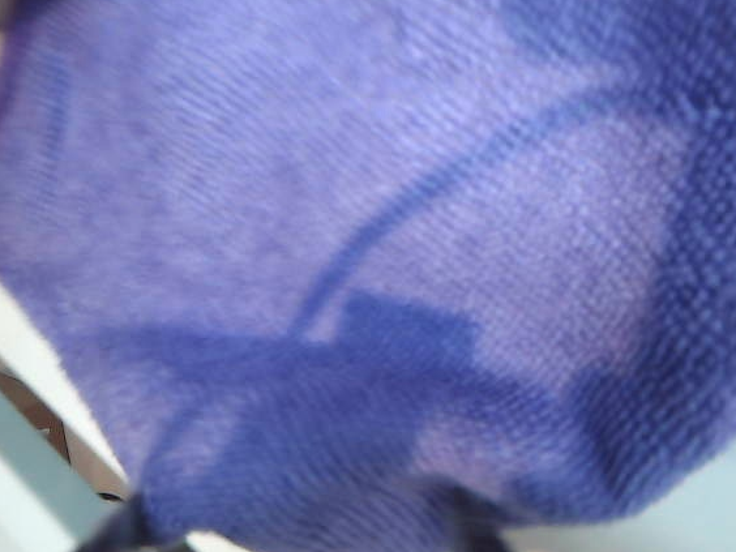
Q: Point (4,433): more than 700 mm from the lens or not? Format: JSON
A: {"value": false}
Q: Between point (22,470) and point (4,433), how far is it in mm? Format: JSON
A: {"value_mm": 21}
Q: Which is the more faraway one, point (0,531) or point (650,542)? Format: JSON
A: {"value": "point (0,531)"}
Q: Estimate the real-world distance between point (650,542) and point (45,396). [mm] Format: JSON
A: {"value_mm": 190}
